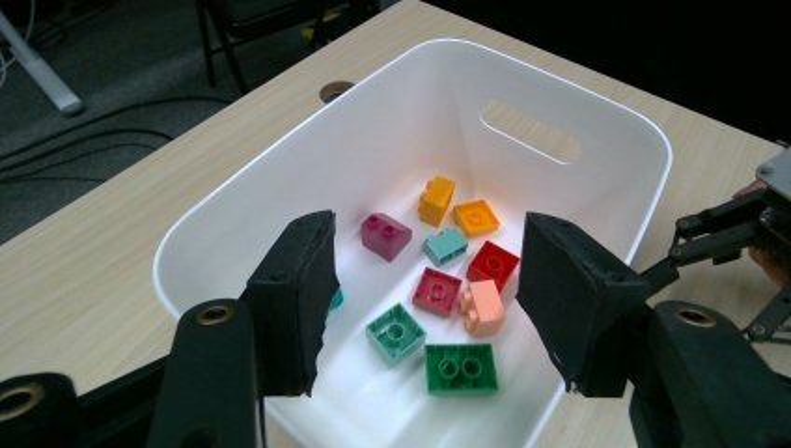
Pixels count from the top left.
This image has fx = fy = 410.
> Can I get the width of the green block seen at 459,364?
3 centimeters.
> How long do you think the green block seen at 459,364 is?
5 centimeters.
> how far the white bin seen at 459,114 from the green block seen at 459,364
20 centimeters.
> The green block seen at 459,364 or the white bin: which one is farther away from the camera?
The white bin.
